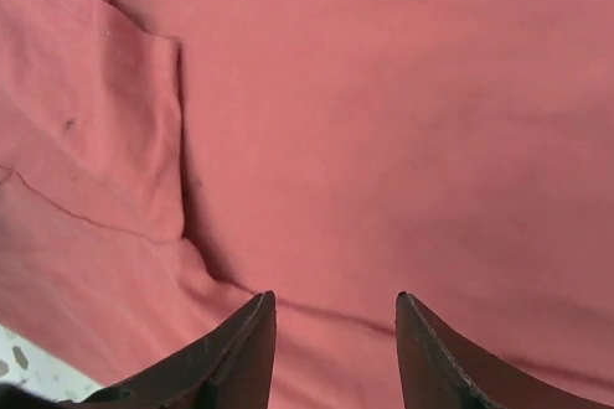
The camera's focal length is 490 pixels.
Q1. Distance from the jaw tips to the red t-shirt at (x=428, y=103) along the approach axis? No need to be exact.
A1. 9 cm

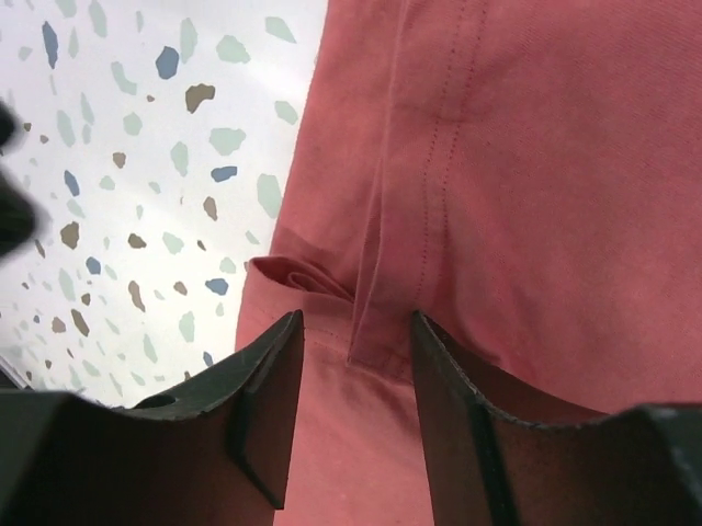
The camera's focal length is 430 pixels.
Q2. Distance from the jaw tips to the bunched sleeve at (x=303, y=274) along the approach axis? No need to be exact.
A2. 2 cm

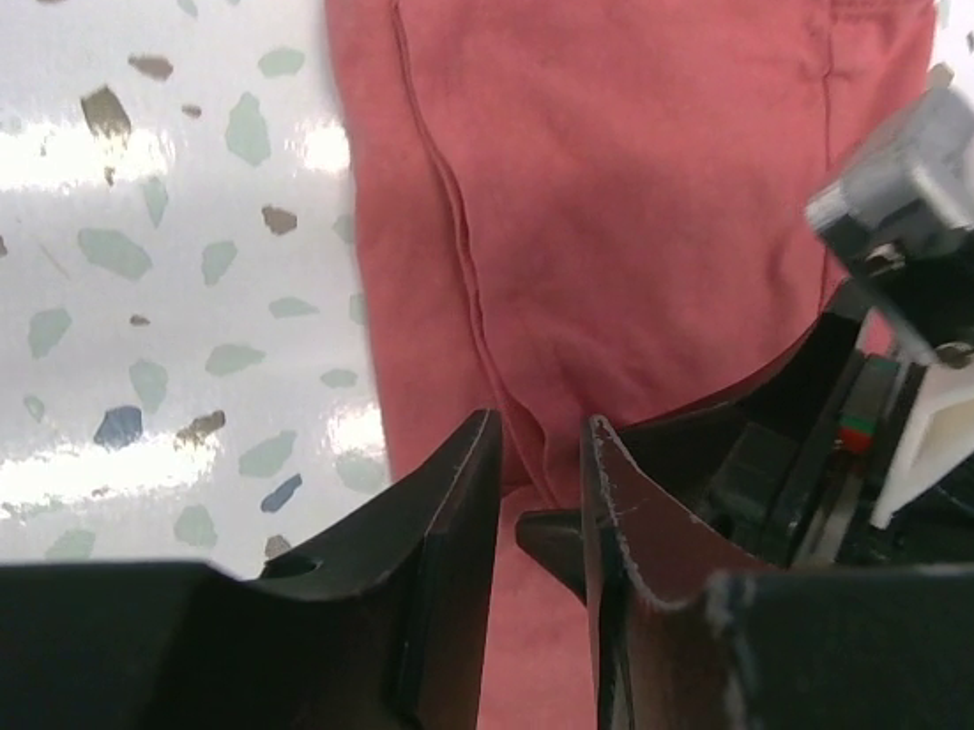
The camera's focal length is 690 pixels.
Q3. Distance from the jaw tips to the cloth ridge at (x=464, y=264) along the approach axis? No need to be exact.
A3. 9 cm

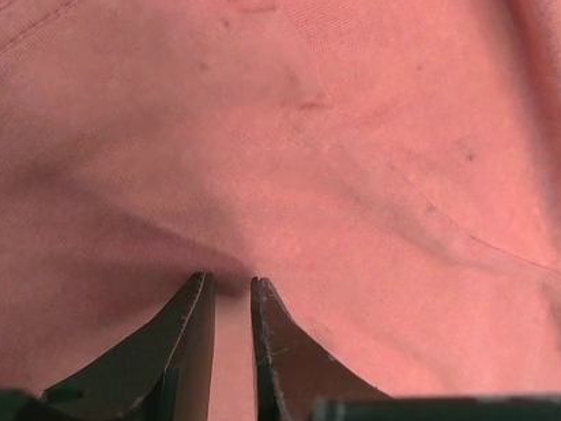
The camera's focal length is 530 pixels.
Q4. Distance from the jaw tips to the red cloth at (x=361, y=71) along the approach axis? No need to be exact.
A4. 5 cm

